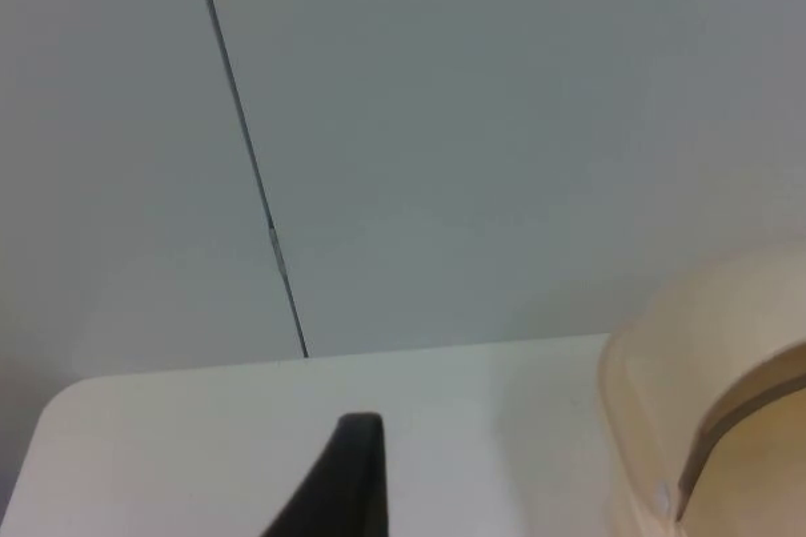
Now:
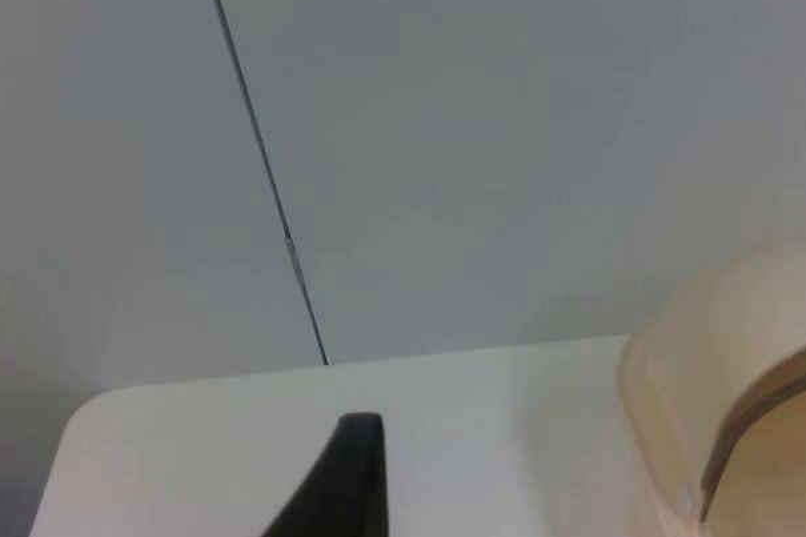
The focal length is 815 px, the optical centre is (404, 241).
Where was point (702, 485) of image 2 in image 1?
[680, 486]
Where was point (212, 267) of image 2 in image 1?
[194, 257]
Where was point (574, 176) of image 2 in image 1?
[560, 175]
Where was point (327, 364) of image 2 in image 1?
[307, 356]
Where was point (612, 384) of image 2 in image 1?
[591, 383]
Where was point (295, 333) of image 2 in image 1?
[276, 326]
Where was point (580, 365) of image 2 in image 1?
[560, 364]
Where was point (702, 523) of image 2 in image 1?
[678, 522]
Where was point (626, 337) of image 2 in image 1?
[607, 337]
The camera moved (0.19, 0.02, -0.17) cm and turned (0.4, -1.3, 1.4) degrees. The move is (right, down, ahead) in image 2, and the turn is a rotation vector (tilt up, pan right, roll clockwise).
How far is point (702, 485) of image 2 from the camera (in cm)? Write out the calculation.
Same point in image 1: (680, 486)
Lens distortion: small
Corrected for the turn = (680, 486) rotated by (-0.4, 1.3, -1.4) degrees = (707, 487)
Parallax in x = 707 - 702 = 5 px, too small to triangulate
Depth by eye: about 39.2 cm
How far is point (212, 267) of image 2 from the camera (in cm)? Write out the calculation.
Same point in image 1: (194, 257)
Lens distortion: small
Corrected for the turn = (194, 257) rotated by (-0.4, 1.3, -1.4) degrees = (214, 267)
Parallax in x = 214 - 212 = 2 px, too small to triangulate
Depth by eye: about 58.4 cm
